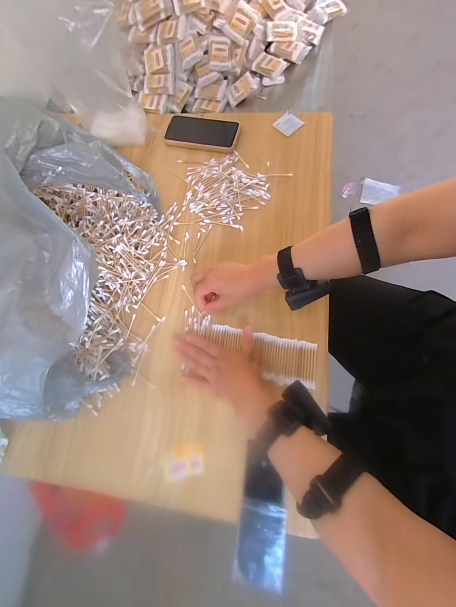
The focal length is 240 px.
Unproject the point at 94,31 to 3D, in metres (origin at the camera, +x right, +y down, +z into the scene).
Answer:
(-0.205, -0.419, 0.374)

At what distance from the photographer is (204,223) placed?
49.1 cm

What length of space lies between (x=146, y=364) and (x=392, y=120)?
153.8cm

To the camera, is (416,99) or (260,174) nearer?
(260,174)

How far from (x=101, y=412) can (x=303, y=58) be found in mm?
981

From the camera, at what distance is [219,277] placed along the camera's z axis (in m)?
0.38

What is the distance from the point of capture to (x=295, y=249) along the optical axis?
329 mm

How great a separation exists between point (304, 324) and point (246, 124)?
0.47 meters

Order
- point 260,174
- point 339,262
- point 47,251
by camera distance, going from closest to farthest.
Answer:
point 339,262
point 47,251
point 260,174

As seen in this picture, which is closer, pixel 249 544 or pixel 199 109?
pixel 249 544

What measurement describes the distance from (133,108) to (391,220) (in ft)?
1.84

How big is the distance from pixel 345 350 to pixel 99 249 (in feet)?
1.58

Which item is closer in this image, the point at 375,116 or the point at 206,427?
the point at 206,427

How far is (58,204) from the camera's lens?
0.46 meters

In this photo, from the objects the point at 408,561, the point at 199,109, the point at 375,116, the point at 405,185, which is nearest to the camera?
the point at 408,561

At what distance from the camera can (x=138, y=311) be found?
1.474 feet

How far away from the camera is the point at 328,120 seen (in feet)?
1.72

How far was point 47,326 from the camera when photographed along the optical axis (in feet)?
1.21

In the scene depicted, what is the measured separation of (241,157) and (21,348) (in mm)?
526

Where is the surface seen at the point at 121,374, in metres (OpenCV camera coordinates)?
(-0.160, 0.108, 0.367)

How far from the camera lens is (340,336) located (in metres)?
0.42

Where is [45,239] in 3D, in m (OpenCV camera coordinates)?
(-0.281, -0.099, 0.375)

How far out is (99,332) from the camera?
0.43 m
